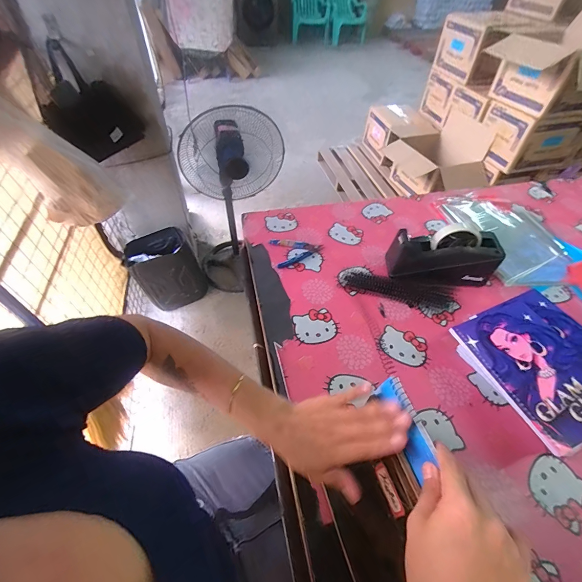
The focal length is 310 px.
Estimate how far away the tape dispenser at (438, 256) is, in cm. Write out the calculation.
Opposite edges: (385, 254), (505, 257)
Actual size parallel to the image plane ≈ 24.2 cm
Apparent size = √((505 - 385)² + (257 - 254)²) = 120 px
Depth = focal length · actual size / apparent size = 310 · 24.2 / 120 = 62.5 cm
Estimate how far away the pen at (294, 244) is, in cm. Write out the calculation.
Opposite edges: (269, 241), (320, 248)
Actual size parallel to the image plane ≈ 11.8 cm
Apparent size = √((320 - 269)² + (248 - 241)²) = 51 px
Depth = focal length · actual size / apparent size = 310 · 11.8 / 51 = 71.7 cm
